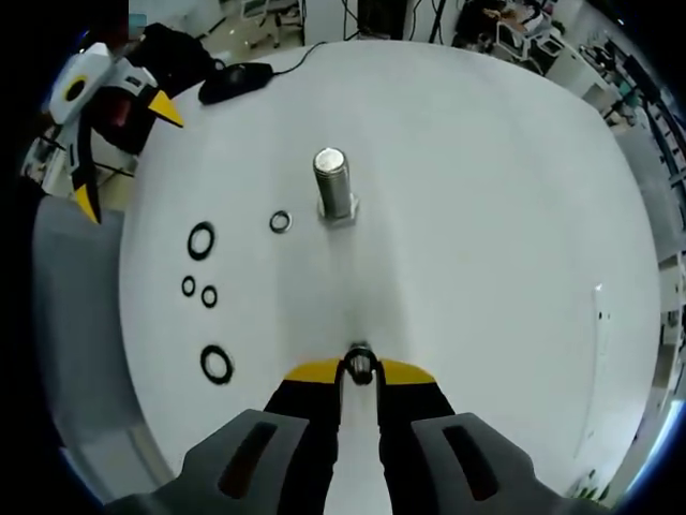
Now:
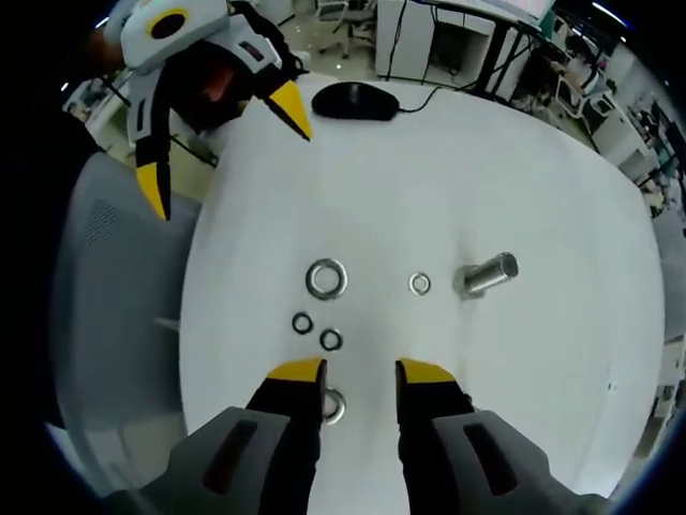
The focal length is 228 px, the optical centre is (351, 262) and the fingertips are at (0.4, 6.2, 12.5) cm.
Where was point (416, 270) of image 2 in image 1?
[275, 210]
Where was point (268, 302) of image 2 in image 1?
[166, 274]
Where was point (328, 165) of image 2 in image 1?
[209, 143]
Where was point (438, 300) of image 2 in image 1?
[302, 236]
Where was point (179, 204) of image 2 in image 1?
[109, 217]
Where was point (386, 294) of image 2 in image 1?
[249, 240]
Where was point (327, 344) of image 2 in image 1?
[207, 301]
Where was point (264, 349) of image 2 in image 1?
[169, 320]
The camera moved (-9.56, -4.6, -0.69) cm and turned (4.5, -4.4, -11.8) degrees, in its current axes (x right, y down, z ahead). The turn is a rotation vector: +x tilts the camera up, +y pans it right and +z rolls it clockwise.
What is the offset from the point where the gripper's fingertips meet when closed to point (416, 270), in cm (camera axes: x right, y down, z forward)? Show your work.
Same point in image 1: (275, 210)
Lens distortion: small
Without the rotation = (275, 210) rotated by (-4.5, 4.4, 11.8) degrees = (305, 217)
Disparity in x = 305 - 416 = -111 px
Pixels from centre = 305 - 351 = -46 px
Depth = (focal length * move right - pixels from centre * move ahead) / disparity = (228 * (-9.56) - (-46) * (-0.69)) / (-111) = (-2179.68 - 31.74) / (-111) = -2211.42 / (-111) = 19.9 cm
Right of the camera ~ 5.9 cm
Down from the camera ~ 0.7 cm
Offset = (right, down, depth) - fingertips = (5.9, 0.7, 19.9) - (0.4, 6.2, 12.5) = (5.5, -5.5, 7.4) cm
Between the fingers? no
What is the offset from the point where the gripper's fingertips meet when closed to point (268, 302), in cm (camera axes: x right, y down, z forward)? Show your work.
Same point in image 1: (166, 274)
Lens distortion: too large to triangulate
Estimated depth ~ 19.1 cm
Right of the camera ~ -7.3 cm
Down from the camera ~ 3.5 cm
Offset = (right, down, depth) - fingertips = (-7.3, 3.5, 19.1) - (0.4, 6.2, 12.5) = (-7.7, -2.7, 6.6) cm
Between the fingers? no
